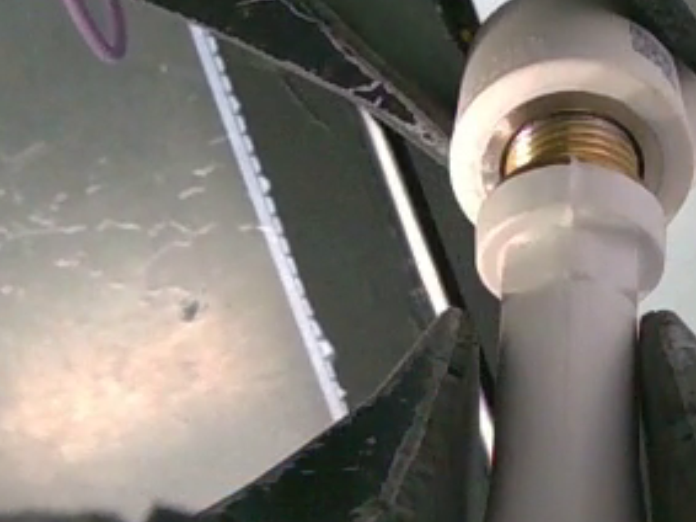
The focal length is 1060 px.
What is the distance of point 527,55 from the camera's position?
0.156 metres

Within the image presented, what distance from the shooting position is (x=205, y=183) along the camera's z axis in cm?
56.7

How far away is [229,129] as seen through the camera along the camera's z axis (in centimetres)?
55.7

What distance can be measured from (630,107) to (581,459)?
0.195ft

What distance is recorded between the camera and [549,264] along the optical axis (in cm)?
14.1

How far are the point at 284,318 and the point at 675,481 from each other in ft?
1.534

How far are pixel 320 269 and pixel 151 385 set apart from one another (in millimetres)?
121

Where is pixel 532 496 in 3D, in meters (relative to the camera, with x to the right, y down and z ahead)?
(0.020, 0.026, 0.115)

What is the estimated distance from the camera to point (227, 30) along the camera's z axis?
0.161 metres

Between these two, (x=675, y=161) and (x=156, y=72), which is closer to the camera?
(x=675, y=161)

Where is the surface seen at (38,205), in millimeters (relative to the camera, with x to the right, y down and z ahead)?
(-163, -31, 616)

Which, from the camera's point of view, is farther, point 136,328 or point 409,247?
point 136,328

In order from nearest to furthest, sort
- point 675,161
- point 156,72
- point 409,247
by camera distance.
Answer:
1. point 675,161
2. point 409,247
3. point 156,72

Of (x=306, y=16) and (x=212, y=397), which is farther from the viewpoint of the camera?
(x=212, y=397)

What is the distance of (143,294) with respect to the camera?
1.944 feet

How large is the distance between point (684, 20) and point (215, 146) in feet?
1.370

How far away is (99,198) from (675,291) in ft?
1.015

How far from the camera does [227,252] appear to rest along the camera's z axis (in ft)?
1.856

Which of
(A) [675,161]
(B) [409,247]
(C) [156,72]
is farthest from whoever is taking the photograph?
(C) [156,72]

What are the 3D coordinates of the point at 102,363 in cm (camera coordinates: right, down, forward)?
(-12.8, 5.4, 61.0)

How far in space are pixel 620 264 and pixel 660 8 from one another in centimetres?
4.6

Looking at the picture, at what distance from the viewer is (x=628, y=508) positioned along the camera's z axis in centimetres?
11.4

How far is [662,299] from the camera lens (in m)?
0.470
